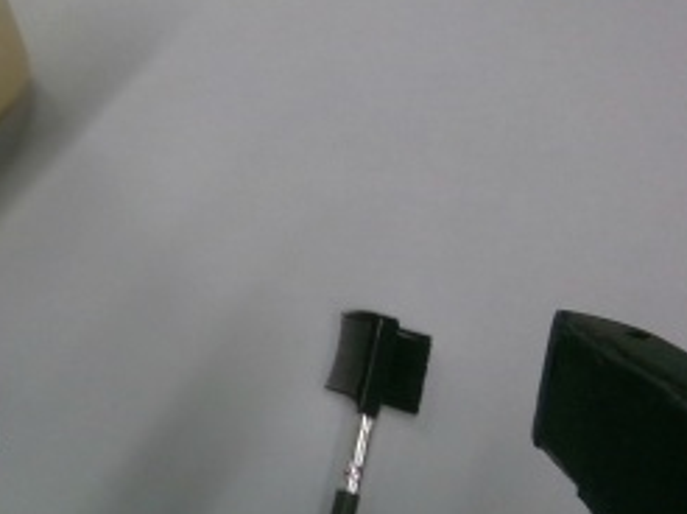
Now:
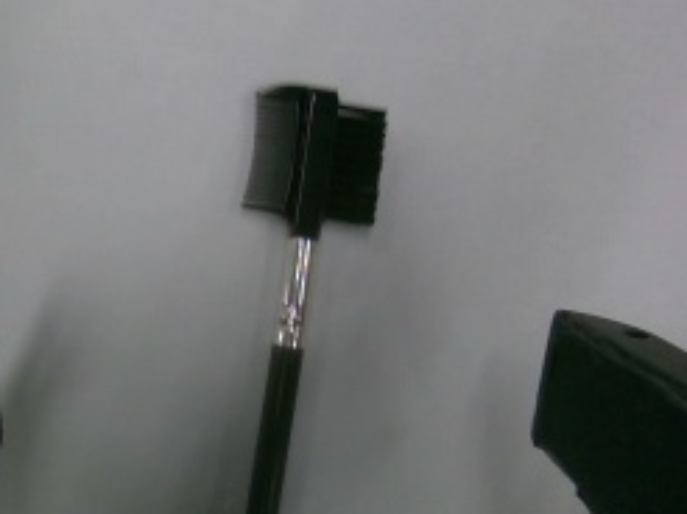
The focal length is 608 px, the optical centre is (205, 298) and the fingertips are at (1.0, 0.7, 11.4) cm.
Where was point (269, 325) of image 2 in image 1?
[336, 474]
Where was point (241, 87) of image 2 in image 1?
[332, 309]
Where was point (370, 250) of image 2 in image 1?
[415, 430]
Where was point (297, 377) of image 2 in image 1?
out of view
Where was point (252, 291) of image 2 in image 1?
[326, 448]
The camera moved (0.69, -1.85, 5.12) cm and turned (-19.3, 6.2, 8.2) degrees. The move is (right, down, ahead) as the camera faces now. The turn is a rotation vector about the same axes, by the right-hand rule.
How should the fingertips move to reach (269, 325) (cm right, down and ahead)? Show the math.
Same point in image 1: (336, 474)
Lens distortion: small
With the camera's turn undone = (336, 474) rotated by (19.3, -6.2, -8.2) degrees = (273, 249)
Disparity in y = 249 − 325 = -76 px
Pixels from centre = 249 − 298 = -49 px
Depth = (focal length × move down − pixels from centre × move ahead) / disparity = (608 × (-1.85) − (-49) × 5.12) / (-76) = (-1124.8 − (-250.88)) / (-76) = -873.92 / (-76) = 11.5 cm
Right of the camera = (x − centre x) × depth / focal length = (269 − 205) × 11.5 / 608 = 1.2 cm
Down from the camera = (y − centre y) × depth / focal length = (325 − 298) × 11.5 / 608 = 0.5 cm
Offset = (right, down, depth) − fingertips = (1.2, 0.5, 11.5) − (1.0, 0.7, 11.4) = (0.2, -0.2, 0.1) cm
Would closing now pinch that exact spot? yes
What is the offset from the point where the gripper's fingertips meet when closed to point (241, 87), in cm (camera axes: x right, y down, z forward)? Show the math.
Same point in image 1: (332, 309)
Lens distortion: small
With the camera's turn undone = (332, 309) rotated by (19.3, -6.2, -8.2) degrees = (255, 85)
Disparity in x = 255 − 241 = 14 px
Pixels from centre = 255 − 205 = 50 px
Depth = (focal length × move right − pixels from centre × move ahead) / disparity = (608 × 0.69 − 50 × 5.12) / 14 = (419.52 − 256) / 14 = 163.52 / 14 = 11.7 cm
Right of the camera = (x − centre x) × depth / focal length = (241 − 205) × 11.7 / 608 = 0.7 cm
Down from the camera = (y − centre y) × depth / focal length = (87 − 298) × 11.7 / 608 = -4.1 cm
Offset = (right, down, depth) − fingertips = (0.7, -4.1, 11.7) − (1.0, 0.7, 11.4) = (-0.3, -4.8, 0.3) cm
Would closing now pinch that exact spot? no
